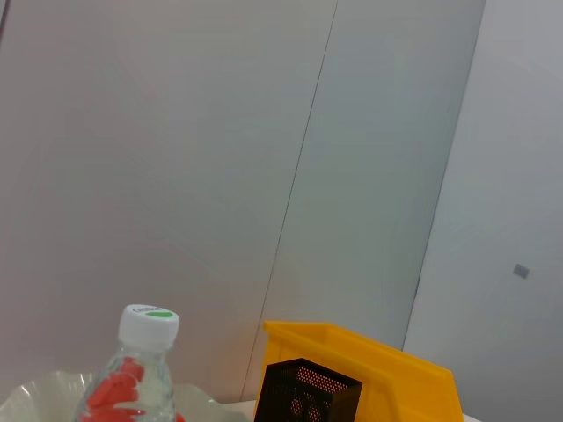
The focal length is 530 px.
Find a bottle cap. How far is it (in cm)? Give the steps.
Location: (147, 327)
Endpoints: (120, 321), (175, 335)
Size in pixels = √((175 - 120)² + (335 - 321)²) = 57 px
Physical size ≈ 3.1 cm
Distance = focal length · physical size / size in pixels = 530 · 3.1 / 57 = 28.8 cm
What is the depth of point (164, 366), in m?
0.304
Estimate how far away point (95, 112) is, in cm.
49.5
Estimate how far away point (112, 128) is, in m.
0.510
